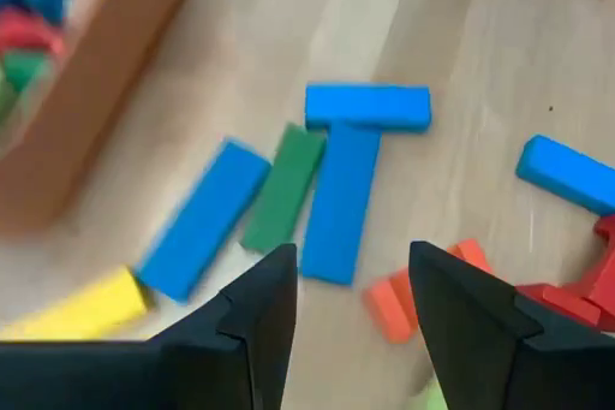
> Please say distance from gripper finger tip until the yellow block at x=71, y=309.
0.165 metres
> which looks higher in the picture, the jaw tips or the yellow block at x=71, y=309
the jaw tips
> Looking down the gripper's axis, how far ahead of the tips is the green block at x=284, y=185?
0.113 metres
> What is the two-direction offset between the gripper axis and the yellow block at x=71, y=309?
0.135 metres left and 0.065 metres down
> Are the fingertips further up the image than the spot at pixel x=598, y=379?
yes
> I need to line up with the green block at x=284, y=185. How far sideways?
0.028 metres left
